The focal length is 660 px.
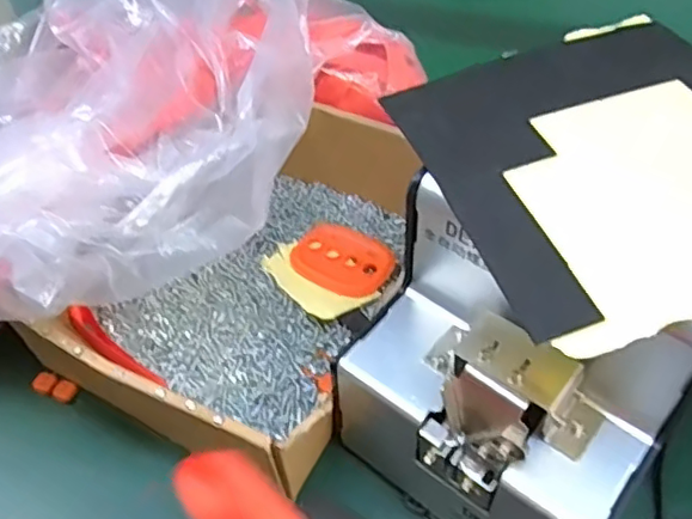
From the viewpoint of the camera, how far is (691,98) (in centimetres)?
28.7

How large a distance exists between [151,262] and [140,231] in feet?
0.062

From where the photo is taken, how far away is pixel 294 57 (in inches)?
13.56

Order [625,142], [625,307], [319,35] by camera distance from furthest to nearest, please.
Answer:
1. [319,35]
2. [625,142]
3. [625,307]

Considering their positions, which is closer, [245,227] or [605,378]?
[605,378]

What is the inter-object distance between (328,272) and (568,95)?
17.9 cm

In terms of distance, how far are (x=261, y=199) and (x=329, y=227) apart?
3.83 inches

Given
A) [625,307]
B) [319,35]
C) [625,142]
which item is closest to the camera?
[625,307]

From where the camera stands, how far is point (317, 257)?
416 millimetres

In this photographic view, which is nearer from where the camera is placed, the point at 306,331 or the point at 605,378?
the point at 605,378

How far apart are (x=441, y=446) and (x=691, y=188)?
140mm

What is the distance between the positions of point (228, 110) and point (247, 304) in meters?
0.120

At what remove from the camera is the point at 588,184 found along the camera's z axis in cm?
25.9

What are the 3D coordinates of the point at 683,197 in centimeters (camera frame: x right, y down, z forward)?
(12.8, -2.3, 25.2)

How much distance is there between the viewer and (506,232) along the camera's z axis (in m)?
0.246

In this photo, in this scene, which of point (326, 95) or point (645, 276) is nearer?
point (645, 276)

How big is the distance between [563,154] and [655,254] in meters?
0.057

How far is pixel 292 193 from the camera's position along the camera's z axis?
466mm

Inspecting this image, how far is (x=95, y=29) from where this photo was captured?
37.7cm

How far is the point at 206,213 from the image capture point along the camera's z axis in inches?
12.50

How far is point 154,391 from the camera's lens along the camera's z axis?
293mm

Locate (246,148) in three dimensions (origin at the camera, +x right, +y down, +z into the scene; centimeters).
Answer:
(-4.7, -5.3, 31.7)

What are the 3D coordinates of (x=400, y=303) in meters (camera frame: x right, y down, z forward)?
(0.026, 0.021, 0.316)
